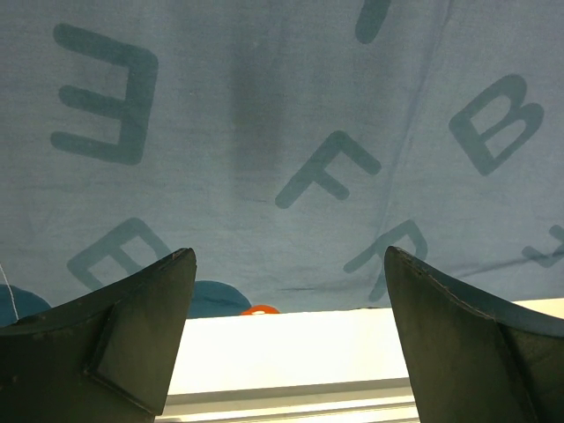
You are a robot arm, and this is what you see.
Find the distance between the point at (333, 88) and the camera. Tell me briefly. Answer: 6.9 inches from the camera.
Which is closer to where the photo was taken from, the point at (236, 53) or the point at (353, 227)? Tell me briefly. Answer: The point at (236, 53) is closer to the camera.
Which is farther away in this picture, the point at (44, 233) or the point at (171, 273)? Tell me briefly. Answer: That would be the point at (44, 233).
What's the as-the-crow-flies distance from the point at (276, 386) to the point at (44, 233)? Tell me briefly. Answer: About 8.6 inches apart.
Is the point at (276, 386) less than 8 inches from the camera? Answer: no
